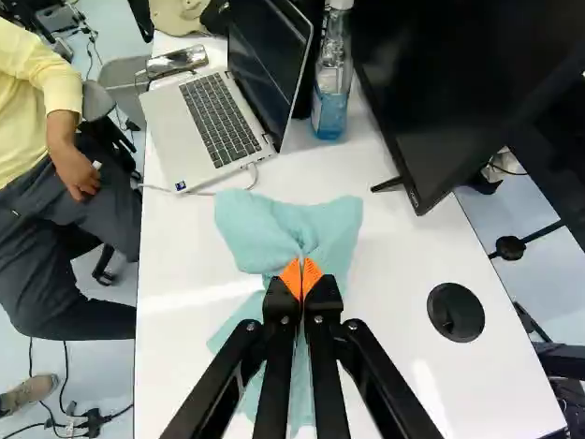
Distance between the green towel @ <334, 232> and the table @ <399, 277> please
In millimeters, please. A rough figure will do. Just the number.
225

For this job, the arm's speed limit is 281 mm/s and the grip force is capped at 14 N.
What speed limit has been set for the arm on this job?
The arm's speed limit is set to 281 mm/s.

Distance of the table @ <399, 277> from the lens in millimeters? A rough figure will do. Just the number.
364

Which one is more distant from the lens: the spot at pixel <349, 153> or the green towel @ <334, 232>?
spot at pixel <349, 153>

Please tell me the depth of the spot at pixel <254, 69> as seen from the camera. In millimeters, please. A rough figure will do. Just the number.
476

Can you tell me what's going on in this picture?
A black gripper with orange tips is at a teal cloth on a white table, with a laptop, a bottle and a black screen nearby and a person in a yellow shirt off to the side.

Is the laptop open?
Yes, it's open.

